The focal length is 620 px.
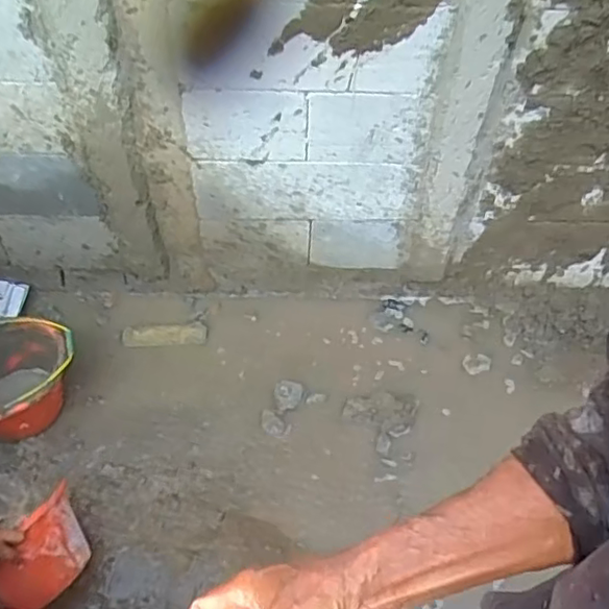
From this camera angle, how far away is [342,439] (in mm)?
1582

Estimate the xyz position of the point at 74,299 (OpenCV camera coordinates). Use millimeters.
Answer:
(-663, -18, 1819)

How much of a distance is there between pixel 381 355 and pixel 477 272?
382 mm

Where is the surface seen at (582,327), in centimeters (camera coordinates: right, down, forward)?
(83.4, 6.9, 181.7)

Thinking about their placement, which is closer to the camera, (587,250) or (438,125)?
(438,125)

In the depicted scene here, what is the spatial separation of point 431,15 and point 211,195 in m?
0.68

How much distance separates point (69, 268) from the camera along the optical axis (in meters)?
1.75

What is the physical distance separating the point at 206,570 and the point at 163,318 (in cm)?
74.8

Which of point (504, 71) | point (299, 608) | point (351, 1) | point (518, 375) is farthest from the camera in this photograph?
point (518, 375)

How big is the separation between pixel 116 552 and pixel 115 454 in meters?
0.24

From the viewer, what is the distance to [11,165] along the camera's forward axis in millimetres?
1481

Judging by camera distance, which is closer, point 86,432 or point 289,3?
point 289,3

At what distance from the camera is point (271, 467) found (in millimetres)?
1539

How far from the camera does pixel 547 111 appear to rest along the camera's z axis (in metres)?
1.37

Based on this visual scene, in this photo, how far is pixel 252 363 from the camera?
5.663 ft

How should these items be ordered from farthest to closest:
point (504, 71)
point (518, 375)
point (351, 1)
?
point (518, 375)
point (504, 71)
point (351, 1)

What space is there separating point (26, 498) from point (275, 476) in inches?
21.40

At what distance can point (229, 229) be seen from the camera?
1650 mm

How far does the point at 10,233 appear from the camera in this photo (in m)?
1.65

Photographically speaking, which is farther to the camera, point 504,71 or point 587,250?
point 587,250

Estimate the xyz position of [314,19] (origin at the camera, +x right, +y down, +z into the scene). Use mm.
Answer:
(20, -575, 1196)

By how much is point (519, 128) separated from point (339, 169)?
0.44 metres

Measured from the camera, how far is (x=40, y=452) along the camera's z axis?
155.3 cm
